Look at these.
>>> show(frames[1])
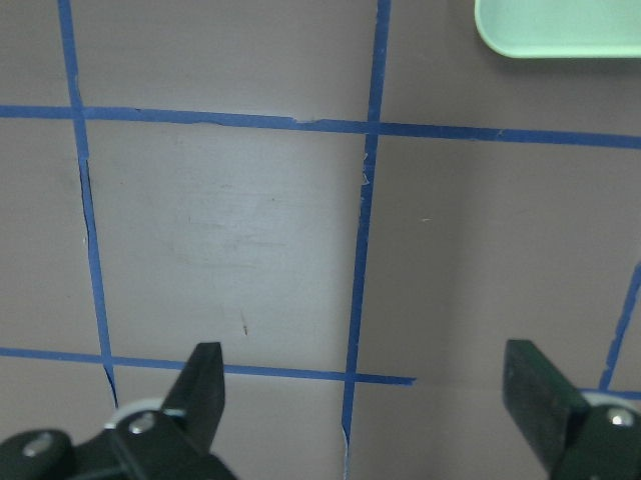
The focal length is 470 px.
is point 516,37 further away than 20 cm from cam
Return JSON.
{"result": true}
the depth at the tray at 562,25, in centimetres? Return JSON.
{"result_cm": 34.0}
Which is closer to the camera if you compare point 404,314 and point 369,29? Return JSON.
{"result": "point 369,29"}
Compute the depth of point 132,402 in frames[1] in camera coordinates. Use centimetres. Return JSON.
{"result_cm": 47.3}
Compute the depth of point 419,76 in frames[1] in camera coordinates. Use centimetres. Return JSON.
{"result_cm": 35.8}
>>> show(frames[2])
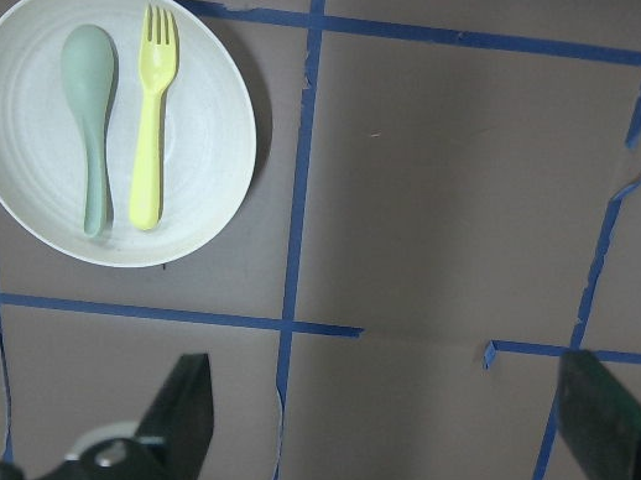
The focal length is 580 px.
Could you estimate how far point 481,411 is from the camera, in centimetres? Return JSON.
{"result_cm": 50.0}
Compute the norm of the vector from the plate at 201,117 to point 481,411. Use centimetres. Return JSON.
{"result_cm": 33.7}
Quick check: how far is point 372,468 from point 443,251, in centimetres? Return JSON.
{"result_cm": 21.5}
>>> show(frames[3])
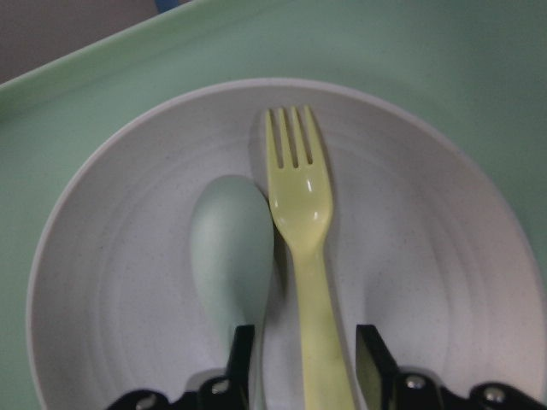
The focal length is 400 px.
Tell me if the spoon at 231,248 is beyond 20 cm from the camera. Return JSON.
{"result": false}
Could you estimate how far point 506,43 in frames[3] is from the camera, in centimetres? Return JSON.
{"result_cm": 15.7}
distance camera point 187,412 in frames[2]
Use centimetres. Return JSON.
{"result_cm": 12.5}
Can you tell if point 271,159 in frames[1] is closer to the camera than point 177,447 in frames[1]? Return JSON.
{"result": false}
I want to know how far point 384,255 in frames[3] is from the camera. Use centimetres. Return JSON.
{"result_cm": 16.6}
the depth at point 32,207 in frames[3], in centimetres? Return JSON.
{"result_cm": 18.7}
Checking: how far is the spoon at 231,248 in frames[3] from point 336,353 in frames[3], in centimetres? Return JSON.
{"result_cm": 6.1}
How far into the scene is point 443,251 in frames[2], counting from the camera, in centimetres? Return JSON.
{"result_cm": 45.0}
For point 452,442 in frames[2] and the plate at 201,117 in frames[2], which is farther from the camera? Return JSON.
{"result": "point 452,442 in frames[2]"}
